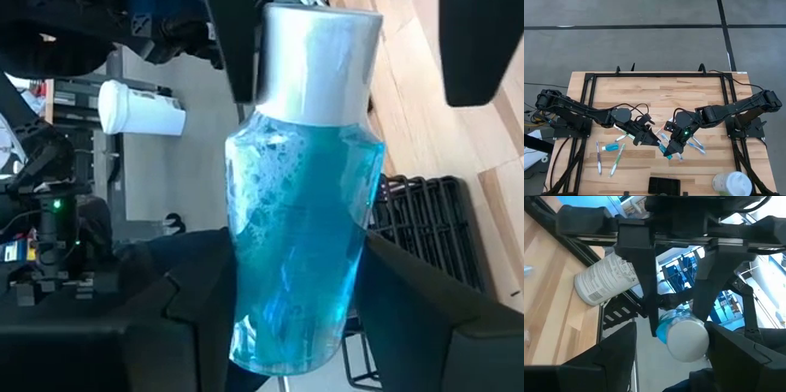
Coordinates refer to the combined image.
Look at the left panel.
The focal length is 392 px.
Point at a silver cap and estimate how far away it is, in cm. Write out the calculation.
Location: (319, 68)
Opposite edges: (311, 125), (323, 8)
Size in the image = sqrt((323 - 311)^2 + (125 - 8)^2) = 118 px
Physical size ≈ 2.1 cm
Depth = focal length * physical size / size in the image = 392 * 2.1 / 118 = 7.0 cm
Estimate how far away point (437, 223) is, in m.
0.34
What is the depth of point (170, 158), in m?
3.28
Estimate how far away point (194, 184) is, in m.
2.83
